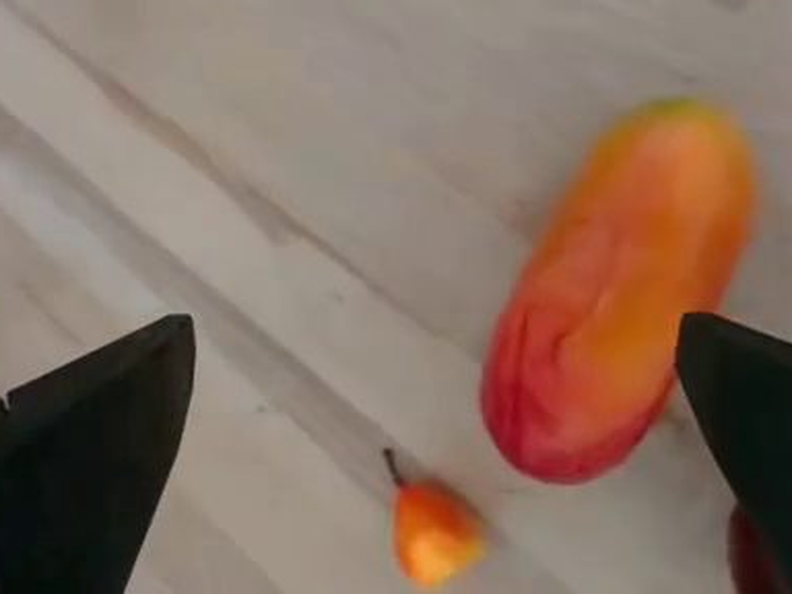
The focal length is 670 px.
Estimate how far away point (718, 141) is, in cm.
16.0
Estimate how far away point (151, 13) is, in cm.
28.2
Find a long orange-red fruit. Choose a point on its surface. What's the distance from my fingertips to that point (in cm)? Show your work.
Where the fingertips would meet: pixel (435, 343), depth ≈ 10.9 cm
Long orange-red fruit: pixel (630, 265), depth ≈ 16.7 cm
Forward = object depth − fingertip depth = 16.7 − 10.9 = 5.8 cm
Right of the fingertips ≈ 5.4 cm
Down from the fingertips ≈ -1.0 cm
Straight-line distance = √(forward² + right² + down²) = √(5.8² + 5.4² + (-1.0)²) = 8.0 cm
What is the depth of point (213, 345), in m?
0.287
